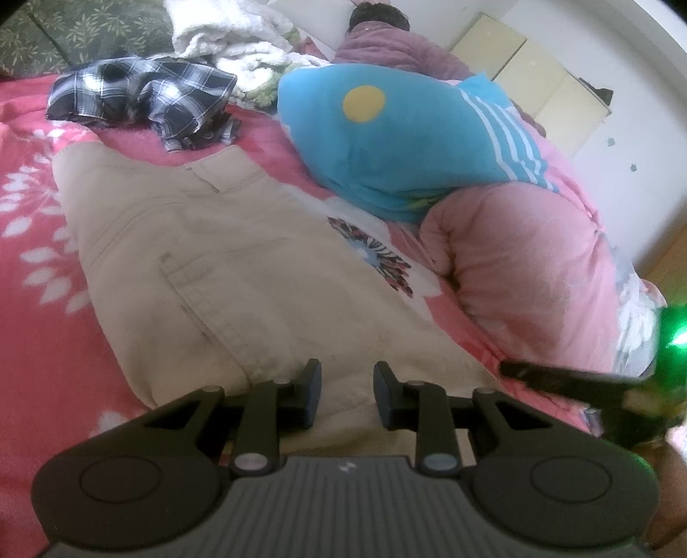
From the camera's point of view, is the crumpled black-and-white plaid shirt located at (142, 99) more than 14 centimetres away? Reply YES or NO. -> YES.
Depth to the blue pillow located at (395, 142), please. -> 35.2 centimetres.
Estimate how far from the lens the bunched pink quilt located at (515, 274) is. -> 34.6 centimetres.
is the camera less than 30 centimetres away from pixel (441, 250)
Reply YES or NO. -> NO.
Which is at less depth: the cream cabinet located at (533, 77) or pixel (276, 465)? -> Pixel (276, 465).
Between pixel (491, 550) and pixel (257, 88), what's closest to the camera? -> Pixel (491, 550).
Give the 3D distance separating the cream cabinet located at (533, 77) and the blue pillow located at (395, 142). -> 187.6 centimetres.
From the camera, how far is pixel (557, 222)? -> 32.2 centimetres.
